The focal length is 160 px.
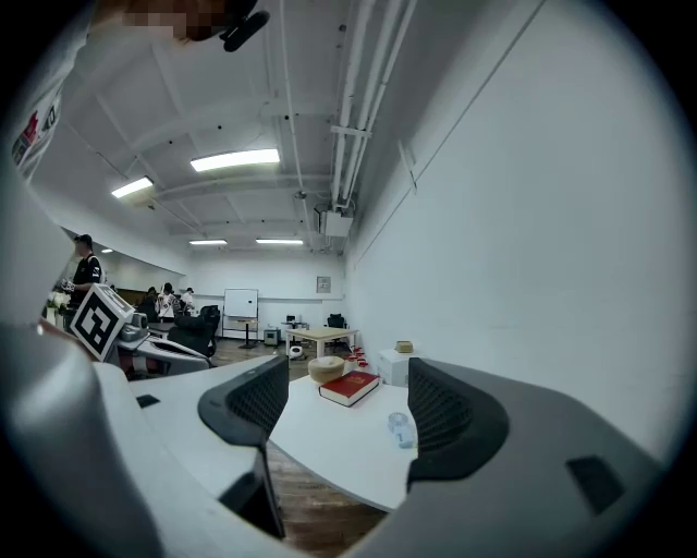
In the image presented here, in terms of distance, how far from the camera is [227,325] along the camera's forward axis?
180.65 inches

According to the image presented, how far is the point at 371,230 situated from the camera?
2.463 meters

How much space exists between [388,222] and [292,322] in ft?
13.469

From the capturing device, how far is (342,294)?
5451mm

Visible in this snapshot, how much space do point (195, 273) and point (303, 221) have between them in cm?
460.8

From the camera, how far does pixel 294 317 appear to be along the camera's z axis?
4799mm

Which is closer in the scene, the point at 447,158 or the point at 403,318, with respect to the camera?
the point at 447,158

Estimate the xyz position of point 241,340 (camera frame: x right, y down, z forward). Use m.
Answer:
(-3.505, 2.105, 4.576)

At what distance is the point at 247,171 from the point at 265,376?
143.26 inches

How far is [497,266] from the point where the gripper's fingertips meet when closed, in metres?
0.793

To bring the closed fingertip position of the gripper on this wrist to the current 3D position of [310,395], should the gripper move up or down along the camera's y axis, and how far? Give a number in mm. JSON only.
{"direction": "down", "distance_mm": 516}

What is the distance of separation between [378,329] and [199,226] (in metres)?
5.611

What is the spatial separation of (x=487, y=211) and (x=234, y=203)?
4457 mm

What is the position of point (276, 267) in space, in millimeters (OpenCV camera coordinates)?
(-2466, -263, 5251)

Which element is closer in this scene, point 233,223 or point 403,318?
point 403,318

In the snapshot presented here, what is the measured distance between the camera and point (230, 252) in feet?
16.675

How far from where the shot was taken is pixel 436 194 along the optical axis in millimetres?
964

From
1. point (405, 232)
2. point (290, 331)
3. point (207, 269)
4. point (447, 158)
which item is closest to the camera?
point (447, 158)

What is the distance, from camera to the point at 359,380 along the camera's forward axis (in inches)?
29.79

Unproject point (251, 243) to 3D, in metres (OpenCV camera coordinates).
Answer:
(-3.236, -1.044, 4.899)

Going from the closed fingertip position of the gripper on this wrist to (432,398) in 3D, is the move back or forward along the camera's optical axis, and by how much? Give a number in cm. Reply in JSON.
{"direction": "back", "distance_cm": 4.1}

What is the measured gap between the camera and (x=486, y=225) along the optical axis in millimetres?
615

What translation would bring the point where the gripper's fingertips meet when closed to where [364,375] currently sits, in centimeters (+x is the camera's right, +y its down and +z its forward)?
(8.6, 49.4, 71.5)

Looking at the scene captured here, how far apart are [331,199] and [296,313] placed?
3.726 m

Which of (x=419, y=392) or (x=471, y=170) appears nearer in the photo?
(x=419, y=392)

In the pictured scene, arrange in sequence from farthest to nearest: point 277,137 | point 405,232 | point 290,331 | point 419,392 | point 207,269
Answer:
1. point 207,269
2. point 290,331
3. point 277,137
4. point 405,232
5. point 419,392

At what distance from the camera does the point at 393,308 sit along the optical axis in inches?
64.77
